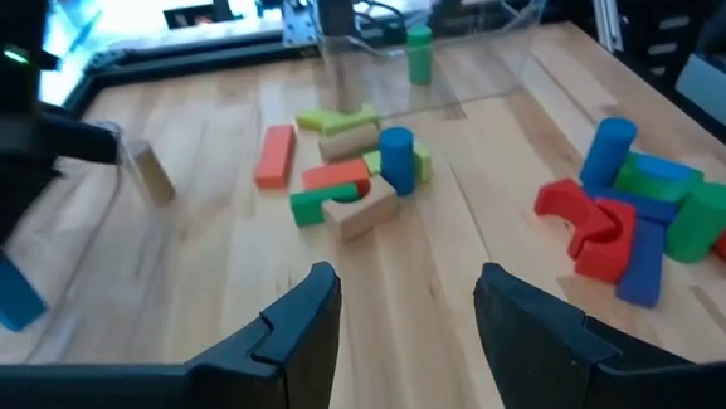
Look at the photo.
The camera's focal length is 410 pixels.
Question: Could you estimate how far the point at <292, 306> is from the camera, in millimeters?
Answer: 77 mm

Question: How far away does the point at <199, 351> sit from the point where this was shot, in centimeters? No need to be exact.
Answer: 30 cm

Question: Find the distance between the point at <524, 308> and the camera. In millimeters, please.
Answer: 76 mm

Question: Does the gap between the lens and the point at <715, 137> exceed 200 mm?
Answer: yes

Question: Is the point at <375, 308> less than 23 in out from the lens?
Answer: yes

